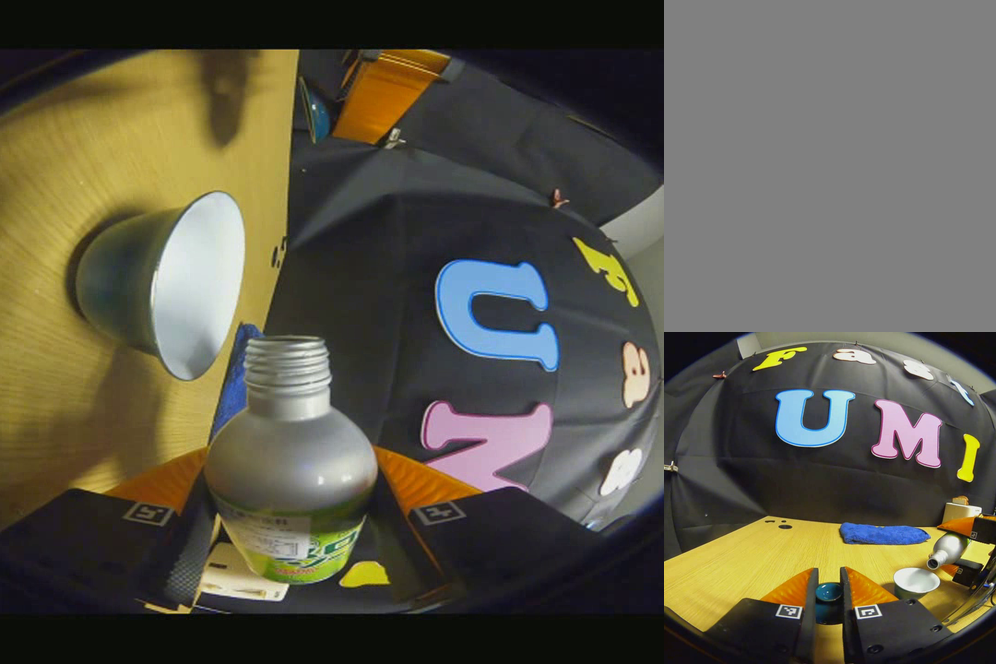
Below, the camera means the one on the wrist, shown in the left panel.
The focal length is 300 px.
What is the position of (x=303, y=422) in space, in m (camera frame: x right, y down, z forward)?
(-0.008, 0.032, 0.088)

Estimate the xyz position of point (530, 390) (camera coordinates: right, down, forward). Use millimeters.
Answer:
(423, 130, 501)

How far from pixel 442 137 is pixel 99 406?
0.751 m

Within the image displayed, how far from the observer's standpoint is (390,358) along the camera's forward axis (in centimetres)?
55.9

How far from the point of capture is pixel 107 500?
0.181ft

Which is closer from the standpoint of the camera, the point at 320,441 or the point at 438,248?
the point at 320,441

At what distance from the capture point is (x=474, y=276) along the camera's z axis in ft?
1.809

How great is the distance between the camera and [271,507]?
0.073m

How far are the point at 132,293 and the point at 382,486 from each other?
11.5cm

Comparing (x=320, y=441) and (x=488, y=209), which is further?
(x=488, y=209)

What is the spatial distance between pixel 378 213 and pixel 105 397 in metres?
0.603

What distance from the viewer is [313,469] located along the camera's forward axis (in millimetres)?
79

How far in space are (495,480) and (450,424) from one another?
0.583ft

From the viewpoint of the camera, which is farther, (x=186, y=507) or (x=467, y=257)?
(x=467, y=257)

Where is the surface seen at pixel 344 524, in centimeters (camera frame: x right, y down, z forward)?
(0.7, 7.7, 8.4)

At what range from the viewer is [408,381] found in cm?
53.7

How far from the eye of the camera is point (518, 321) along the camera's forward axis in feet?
1.820

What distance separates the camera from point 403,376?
54.3 cm

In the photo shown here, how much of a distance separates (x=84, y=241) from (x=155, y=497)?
4.47 inches

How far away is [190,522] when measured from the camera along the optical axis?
63 mm

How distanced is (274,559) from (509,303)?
0.644 m
